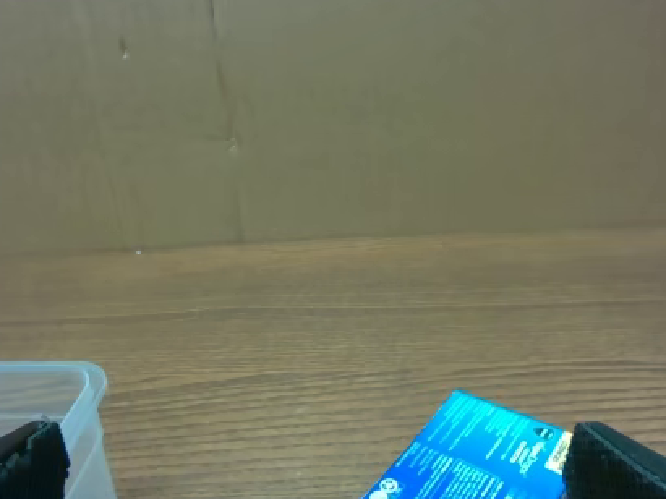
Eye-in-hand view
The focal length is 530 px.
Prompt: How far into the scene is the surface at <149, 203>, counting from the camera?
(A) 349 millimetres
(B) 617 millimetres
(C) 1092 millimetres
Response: B

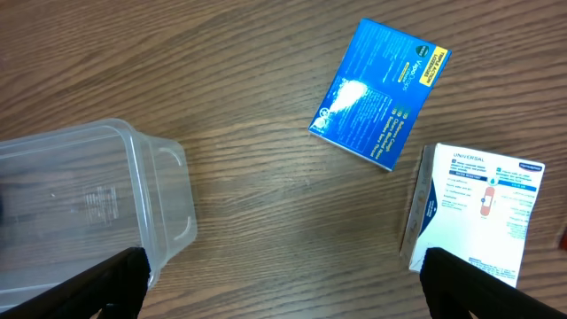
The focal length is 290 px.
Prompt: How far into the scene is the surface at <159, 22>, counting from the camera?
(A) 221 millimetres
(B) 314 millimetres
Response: B

